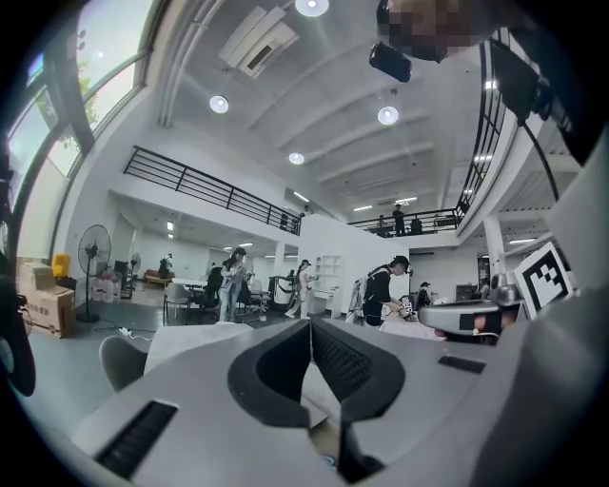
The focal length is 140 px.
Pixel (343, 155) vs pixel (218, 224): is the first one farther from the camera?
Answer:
Yes
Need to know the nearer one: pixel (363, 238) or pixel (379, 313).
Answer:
pixel (379, 313)
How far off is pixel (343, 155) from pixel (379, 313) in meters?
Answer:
5.70
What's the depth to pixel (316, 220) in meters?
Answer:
5.22
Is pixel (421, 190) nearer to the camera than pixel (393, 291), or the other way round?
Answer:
pixel (393, 291)
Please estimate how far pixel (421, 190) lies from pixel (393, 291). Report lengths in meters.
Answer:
5.88
